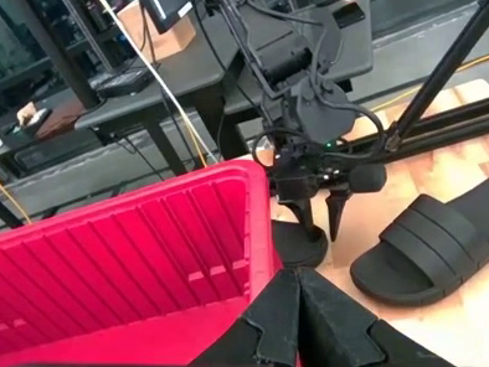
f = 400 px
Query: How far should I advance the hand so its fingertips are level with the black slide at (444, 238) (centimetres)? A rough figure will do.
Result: About 32 centimeters.
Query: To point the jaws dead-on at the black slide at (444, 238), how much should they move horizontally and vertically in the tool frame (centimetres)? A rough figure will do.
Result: Right 20 centimeters; down 12 centimeters.
